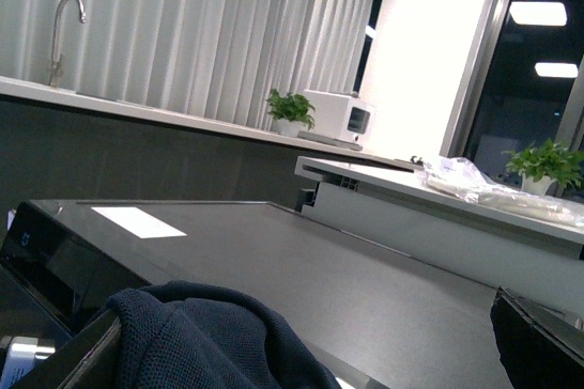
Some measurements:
Is the gap between the fingertips and the clothes near <218, 383> smaller than 1 centimetre? Answer: No.
